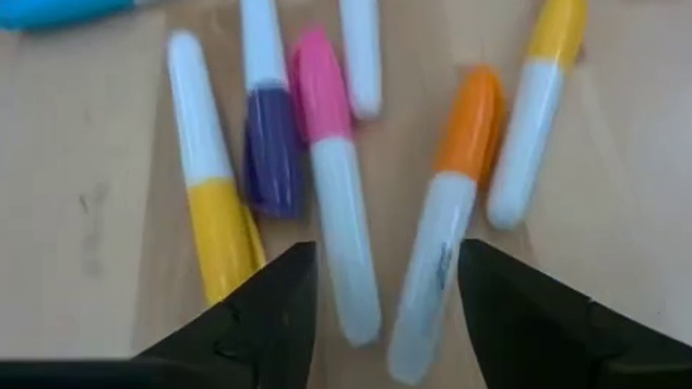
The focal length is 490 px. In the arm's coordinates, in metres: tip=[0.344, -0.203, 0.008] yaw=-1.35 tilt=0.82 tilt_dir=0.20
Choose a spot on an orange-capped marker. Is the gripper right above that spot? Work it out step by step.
Orange-capped marker: pixel (443, 230)
Going straight down, the gripper lands at: (387, 282)
Offset right in the image: about 0.014 m
Offset up in the image: about 0.010 m
Image right, in the arm's axes = (cos(yaw), sin(yaw)) = (cos(-1.35), sin(-1.35)) = (0.219, -0.976)
Image up, in the arm's axes = (-sin(yaw), cos(yaw)) = (0.976, 0.219)
Move = offset right * image right + offset up * image up = 0.014 * (0.219, -0.976) + 0.010 * (0.976, 0.219) = (0.013, -0.011) m
New position = tip + move = (0.344, -0.203) + (0.013, -0.011) = (0.357, -0.214) m
Distance to move = sqrt(0.013^2 + (-0.011)^2) = 0.017 m
Lined up (within 0.02 m)? 0.017 < 0.02, so yes
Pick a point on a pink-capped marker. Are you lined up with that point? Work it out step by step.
Pink-capped marker: pixel (332, 191)
Going straight down, the gripper lands at: (387, 282)
Offset right in the image: about -0.014 m
Offset up in the image: about 0.021 m
Image right, in the arm's axes = (cos(yaw), sin(yaw)) = (cos(-1.35), sin(-1.35)) = (0.219, -0.976)
Image up, in the arm's axes = (-sin(yaw), cos(yaw)) = (0.976, 0.219)
Move = offset right * image right + offset up * image up = -0.014 * (0.219, -0.976) + 0.021 * (0.976, 0.219) = (0.017, 0.018) m
New position = tip + move = (0.344, -0.203) + (0.017, 0.018) = (0.361, -0.185) m
Distance to move = sqrt(0.017^2 + 0.018^2) = 0.025 m
Lined up (within 0.02 m)? 0.025 >= 0.02, so no
